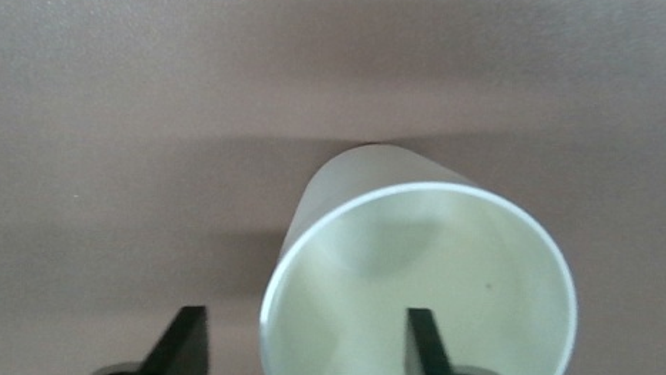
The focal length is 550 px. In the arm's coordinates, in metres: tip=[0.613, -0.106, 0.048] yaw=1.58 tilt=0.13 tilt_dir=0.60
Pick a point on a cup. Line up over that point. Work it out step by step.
Cup: at (371, 295)
Spot straight below the gripper: (304, 353)
Offset right in the image ≈ 0.025 m
Offset up in the image ≈ -0.003 m
Image right, in the arm's axes = (cos(yaw), sin(yaw)) = (cos(1.58), sin(1.58)) = (-0.009, 1.000)
Image up, in the arm's axes = (-sin(yaw), cos(yaw)) = (-1.000, -0.009)
Move = offset right × image right + offset up × image up = 0.025 × (-0.009, 1.000) + (-0.003) × (-1.000, -0.009) = (0.003, 0.025) m
New position = tip + move = (0.613, -0.106) + (0.003, 0.025) = (0.616, -0.081) m
Distance to move = √(0.003² + 0.025²) = 0.025 m
Lined up already (within 0.02 m)? 0.025 ≥ 0.02, so no
